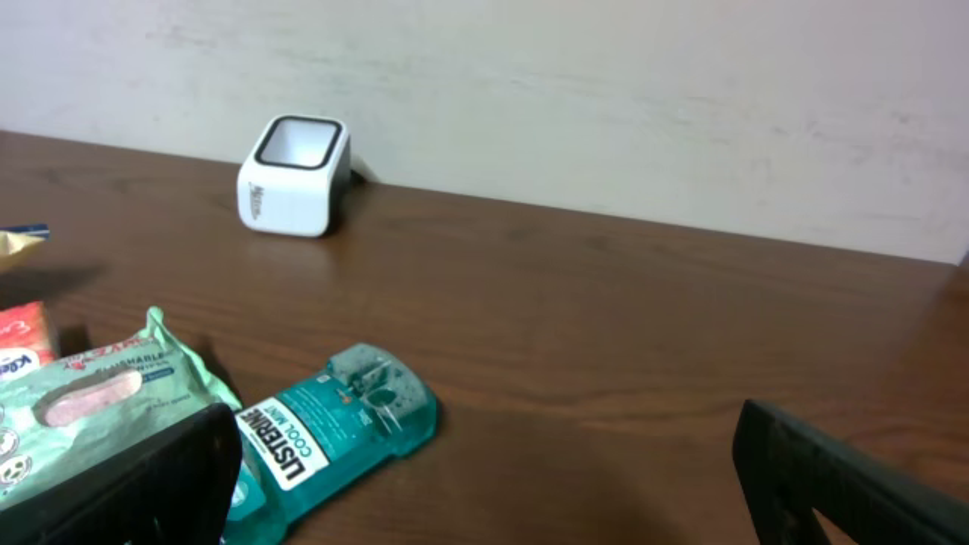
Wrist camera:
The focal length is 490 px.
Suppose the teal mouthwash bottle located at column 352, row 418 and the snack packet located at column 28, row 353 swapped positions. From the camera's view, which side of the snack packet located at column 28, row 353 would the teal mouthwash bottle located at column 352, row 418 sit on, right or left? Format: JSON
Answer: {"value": "left"}
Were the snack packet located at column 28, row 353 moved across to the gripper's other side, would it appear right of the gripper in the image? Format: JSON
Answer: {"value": "yes"}
